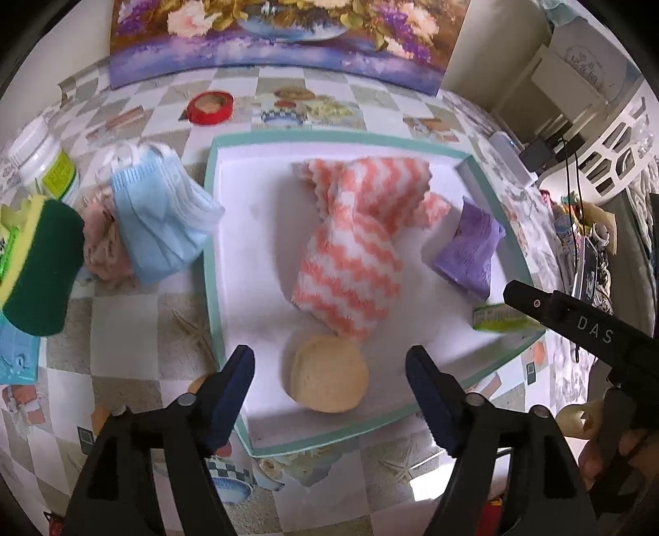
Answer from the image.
The surface at column 469, row 368 is at a depth of 19 centimetres.
The camera is separated from the green-and-white packet near column 501, row 318 by 17 centimetres.
In camera coordinates, the surface at column 251, row 232 has a depth of 18 centimetres.
The purple packet near column 470, row 248 lies at roughly 19 centimetres from the camera.
Of the two, the round beige sponge near column 328, row 373 and the red tape roll near column 210, row 107, the one nearest the camera is the round beige sponge.
distance from the orange-and-white zigzag cloth near column 354, row 252 to the purple packet near column 470, row 248 is roughly 12 centimetres
Seen from the camera, the orange-and-white zigzag cloth near column 354, row 252 lies at a depth of 14 centimetres.
The camera sees the surface at column 328, row 339 at a depth of 16 centimetres.
